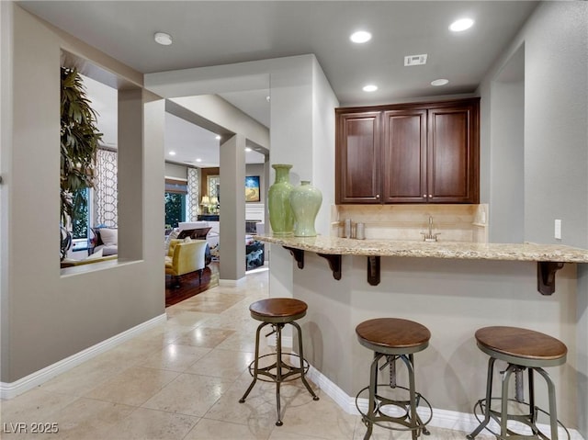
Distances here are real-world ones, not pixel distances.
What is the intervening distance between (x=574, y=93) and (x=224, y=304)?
163 inches

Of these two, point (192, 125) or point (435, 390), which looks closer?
point (435, 390)

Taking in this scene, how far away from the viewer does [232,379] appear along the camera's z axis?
256 centimetres

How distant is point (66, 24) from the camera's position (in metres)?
2.60

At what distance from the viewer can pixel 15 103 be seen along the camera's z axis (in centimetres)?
233

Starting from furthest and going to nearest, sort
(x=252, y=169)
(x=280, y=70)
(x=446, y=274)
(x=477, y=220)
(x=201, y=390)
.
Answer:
(x=252, y=169), (x=477, y=220), (x=280, y=70), (x=201, y=390), (x=446, y=274)

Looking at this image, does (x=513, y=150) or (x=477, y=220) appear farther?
(x=477, y=220)

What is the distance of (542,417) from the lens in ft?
6.13

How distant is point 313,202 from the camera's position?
2371 mm

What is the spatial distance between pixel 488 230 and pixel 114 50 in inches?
157

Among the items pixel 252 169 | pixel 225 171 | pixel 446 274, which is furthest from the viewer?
pixel 252 169

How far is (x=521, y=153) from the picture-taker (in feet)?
11.0

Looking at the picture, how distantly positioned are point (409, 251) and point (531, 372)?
2.78 feet

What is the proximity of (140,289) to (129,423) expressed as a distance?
5.44 feet

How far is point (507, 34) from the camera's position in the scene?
267 cm

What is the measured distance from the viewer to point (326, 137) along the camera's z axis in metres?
3.63

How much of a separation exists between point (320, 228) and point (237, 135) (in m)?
2.83

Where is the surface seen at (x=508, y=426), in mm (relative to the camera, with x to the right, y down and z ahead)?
(1224, 1180, 1928)

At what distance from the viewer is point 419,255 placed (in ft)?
5.32

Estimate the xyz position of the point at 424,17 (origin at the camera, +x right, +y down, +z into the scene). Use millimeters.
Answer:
(950, -1477, 2469)

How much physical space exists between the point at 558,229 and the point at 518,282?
45 centimetres

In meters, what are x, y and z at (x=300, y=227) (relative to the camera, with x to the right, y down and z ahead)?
(0.05, 0.05, 2.41)

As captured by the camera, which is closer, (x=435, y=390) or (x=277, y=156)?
(x=435, y=390)
